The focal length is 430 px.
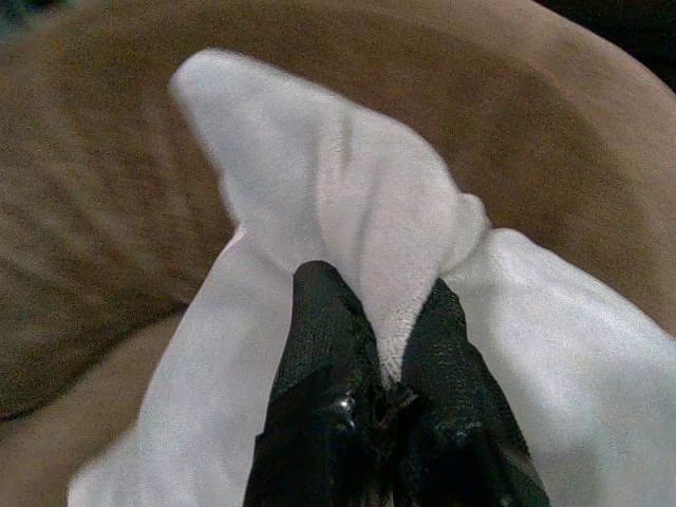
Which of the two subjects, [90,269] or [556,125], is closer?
[556,125]

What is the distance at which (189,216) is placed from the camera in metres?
0.451

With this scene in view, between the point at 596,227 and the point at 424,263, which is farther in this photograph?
the point at 596,227

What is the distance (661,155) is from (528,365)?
25.6 cm

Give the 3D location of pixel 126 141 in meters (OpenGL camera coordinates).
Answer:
(-0.210, 0.109, -0.426)

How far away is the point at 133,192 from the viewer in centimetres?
44.6

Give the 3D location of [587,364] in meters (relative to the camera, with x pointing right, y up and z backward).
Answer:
(0.059, -0.027, -0.100)

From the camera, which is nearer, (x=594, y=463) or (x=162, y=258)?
(x=594, y=463)

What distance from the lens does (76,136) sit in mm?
428

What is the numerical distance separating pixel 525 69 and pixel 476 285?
276 millimetres

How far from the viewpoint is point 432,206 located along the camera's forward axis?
78mm

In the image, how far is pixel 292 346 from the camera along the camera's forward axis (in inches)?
2.60

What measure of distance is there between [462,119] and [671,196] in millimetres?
146

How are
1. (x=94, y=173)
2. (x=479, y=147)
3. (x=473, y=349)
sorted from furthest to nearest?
(x=94, y=173), (x=479, y=147), (x=473, y=349)

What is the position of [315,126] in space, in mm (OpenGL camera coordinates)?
(-5, 30, -102)

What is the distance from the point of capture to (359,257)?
0.079 metres

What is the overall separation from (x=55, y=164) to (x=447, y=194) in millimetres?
471

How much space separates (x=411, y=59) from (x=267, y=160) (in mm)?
280

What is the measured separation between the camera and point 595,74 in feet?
1.009

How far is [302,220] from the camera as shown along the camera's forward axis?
10.7 cm

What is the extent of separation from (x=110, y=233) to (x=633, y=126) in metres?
0.486

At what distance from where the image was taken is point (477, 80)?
32.7 cm

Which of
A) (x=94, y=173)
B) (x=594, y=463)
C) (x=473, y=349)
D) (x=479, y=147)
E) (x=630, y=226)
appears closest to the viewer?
(x=473, y=349)
